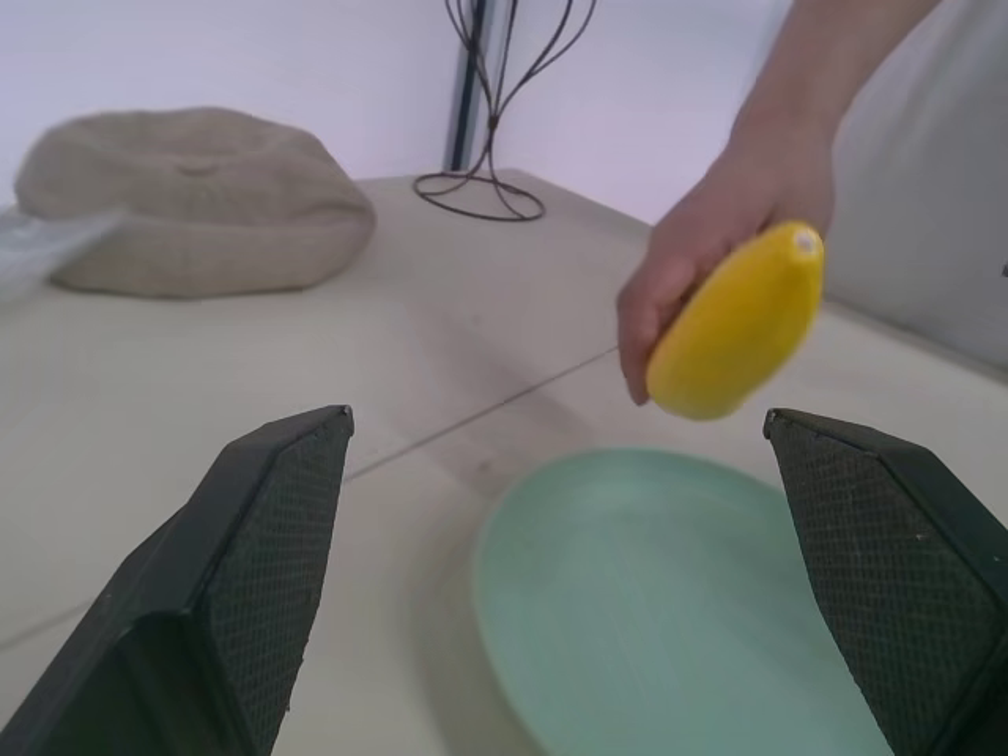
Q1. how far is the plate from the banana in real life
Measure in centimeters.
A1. 12.5 cm

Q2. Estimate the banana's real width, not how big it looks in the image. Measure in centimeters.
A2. 3.9 cm

